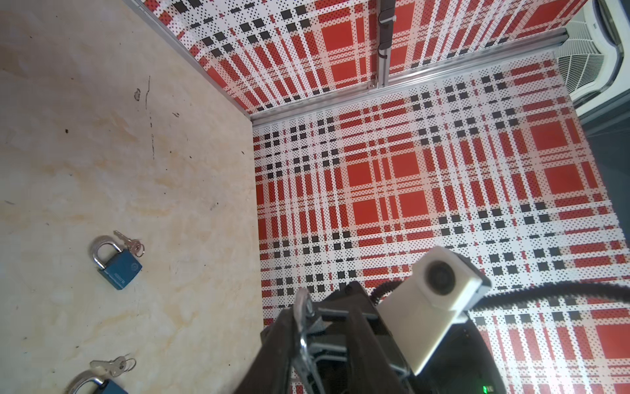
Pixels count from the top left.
Is the left half of the image free of the silver key near column 134, row 245?
a) yes b) no
Answer:
b
If the gripper moves left in the camera's view, relative to the dark padlock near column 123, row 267 is it heading away from it or toward it?
a) away from it b) toward it
Answer:
b
Should an alarm that triggers when the dark padlock is left of the gripper in the camera view stay silent?
a) no b) yes
Answer:
a
